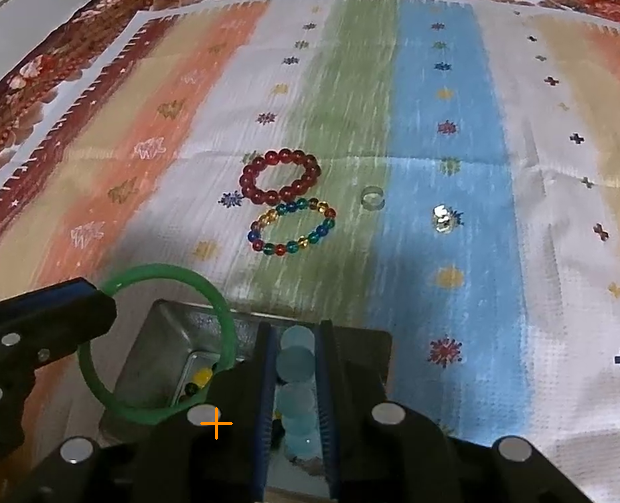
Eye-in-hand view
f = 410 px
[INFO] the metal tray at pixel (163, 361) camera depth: 242 millimeters
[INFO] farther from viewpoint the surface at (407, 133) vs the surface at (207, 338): The surface at (407, 133)
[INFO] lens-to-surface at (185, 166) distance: 406 millimeters
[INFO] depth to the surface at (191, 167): 405 millimeters
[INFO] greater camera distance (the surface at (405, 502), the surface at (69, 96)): The surface at (69, 96)
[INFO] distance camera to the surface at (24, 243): 372 millimeters
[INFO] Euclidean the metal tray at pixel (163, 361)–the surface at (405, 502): 218 millimeters
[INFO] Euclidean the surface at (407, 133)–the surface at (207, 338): 273 millimeters
